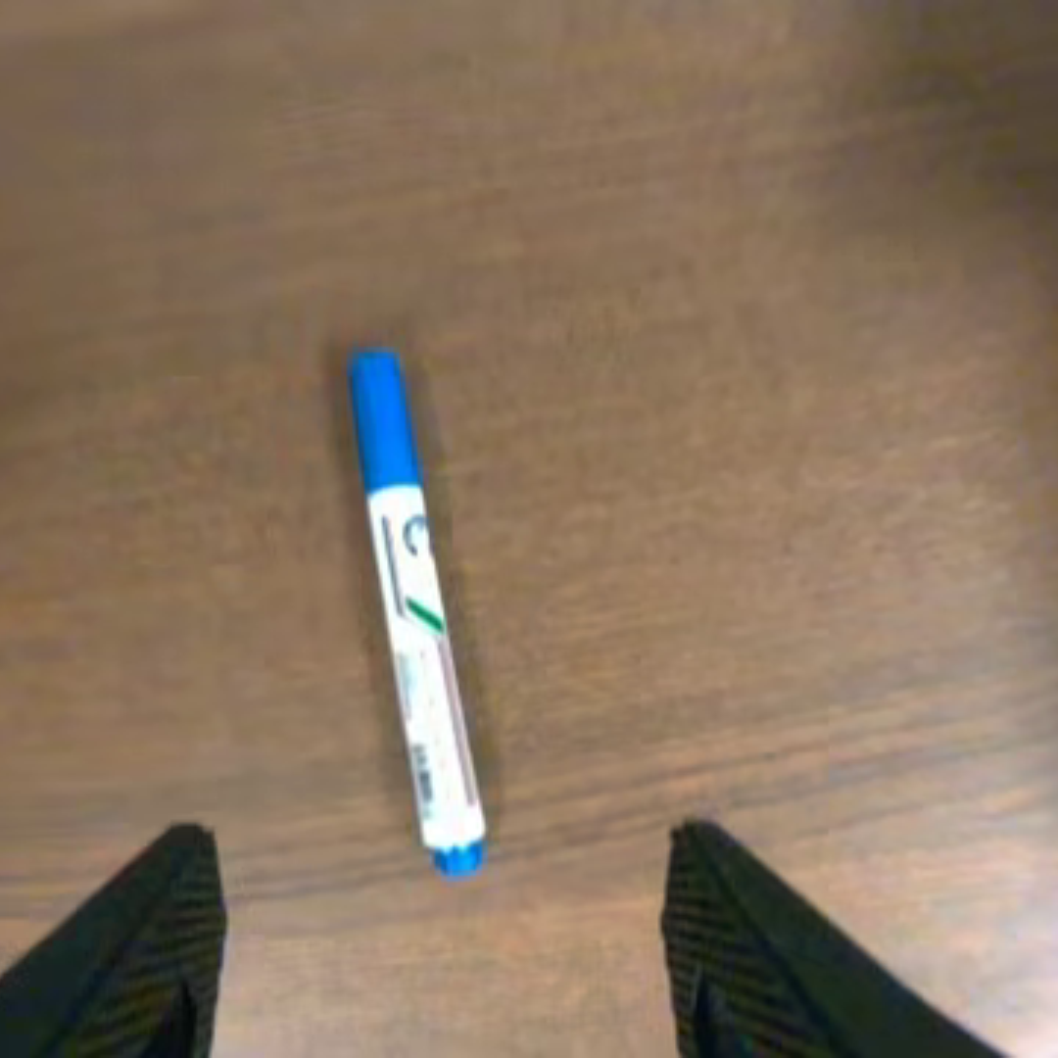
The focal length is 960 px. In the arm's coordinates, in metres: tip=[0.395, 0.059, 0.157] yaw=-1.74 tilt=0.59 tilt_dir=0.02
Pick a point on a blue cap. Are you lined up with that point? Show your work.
Blue cap: at (386, 424)
Spot straight below the gripper: (526, 731)
Offset right in the picture ~ -0.037 m
Offset up in the picture ~ 0.083 m
Picture right, in the arm's axes = (cos(yaw), sin(yaw)) = (cos(-1.74), sin(-1.74)) = (-0.168, -0.986)
Picture up, in the arm's axes = (-sin(yaw), cos(yaw)) = (0.986, -0.168)
Move = offset right * picture right + offset up * picture up = -0.037 * (-0.168, -0.986) + 0.083 * (0.986, -0.168) = (0.088, 0.023) m
New position = tip + move = (0.395, 0.059) + (0.088, 0.023) = (0.483, 0.082) m
Distance to move = sqrt(0.088**2 + 0.023**2) = 0.091 m
Lined up (within 0.02 m)? 0.091 >= 0.02, so no
